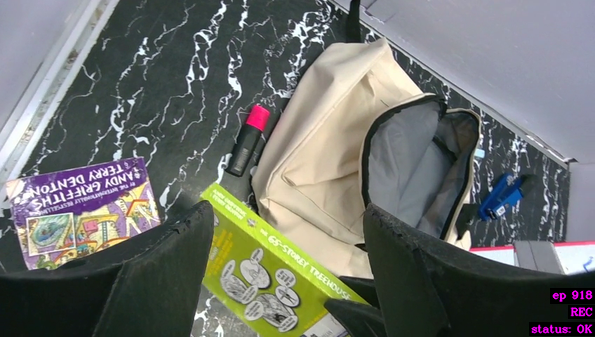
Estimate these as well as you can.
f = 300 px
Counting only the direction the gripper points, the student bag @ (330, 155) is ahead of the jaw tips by 225 millimeters.
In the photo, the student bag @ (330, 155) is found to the right of the gripper.
